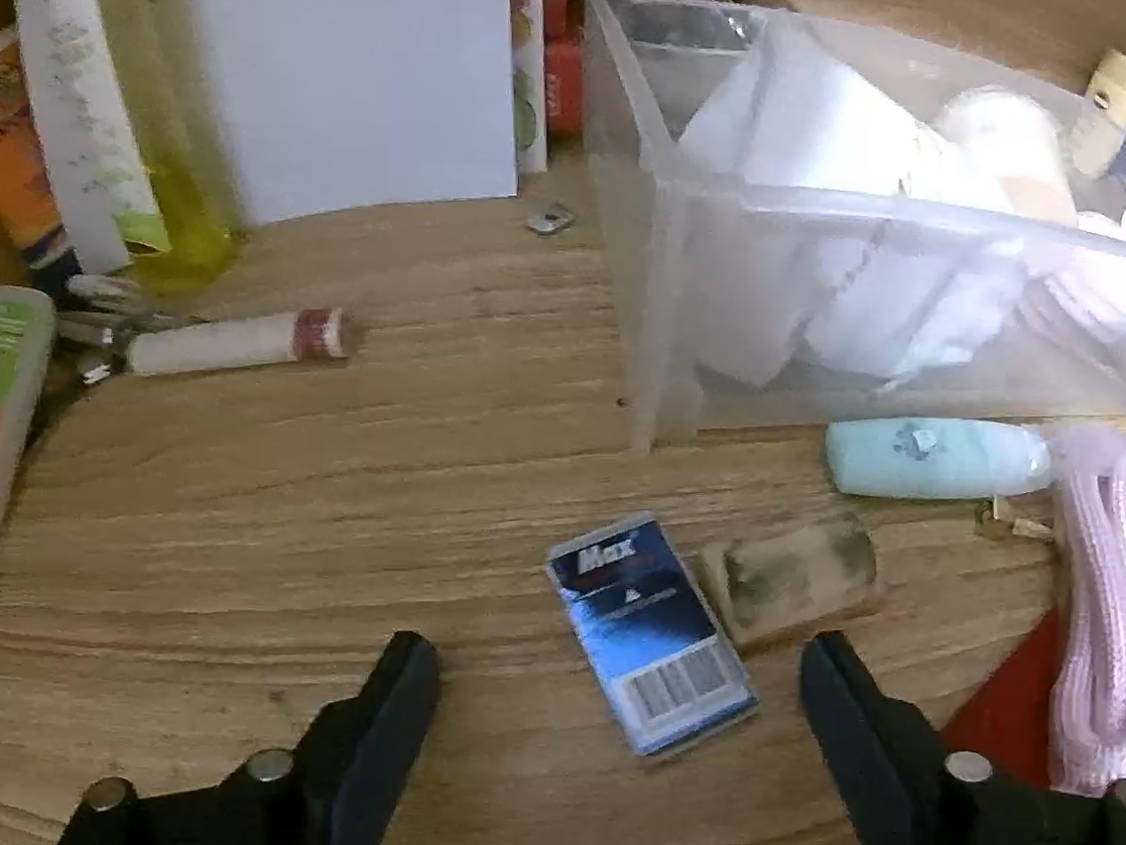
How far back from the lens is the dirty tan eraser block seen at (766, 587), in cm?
approximately 12.8 cm
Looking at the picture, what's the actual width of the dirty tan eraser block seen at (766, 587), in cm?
approximately 2.1 cm
